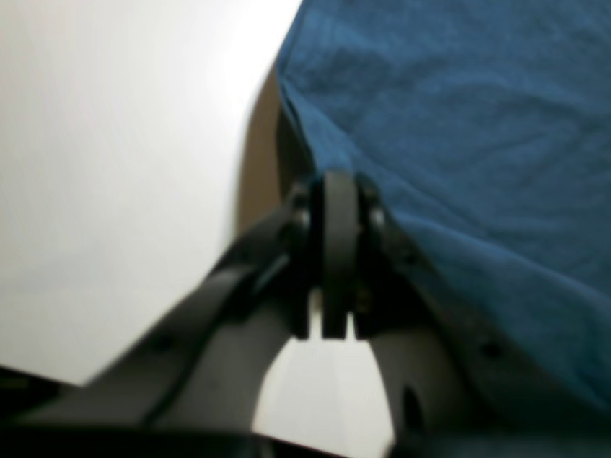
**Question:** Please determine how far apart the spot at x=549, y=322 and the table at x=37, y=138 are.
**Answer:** Around 0.261 m.

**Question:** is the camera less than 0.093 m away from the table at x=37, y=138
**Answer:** no

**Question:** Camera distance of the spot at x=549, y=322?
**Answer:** 0.212 m, roughly.

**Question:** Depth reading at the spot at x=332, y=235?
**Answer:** Maybe 0.099 m.

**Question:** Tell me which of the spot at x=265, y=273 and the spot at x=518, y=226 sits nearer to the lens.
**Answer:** Pretty sure it's the spot at x=265, y=273.

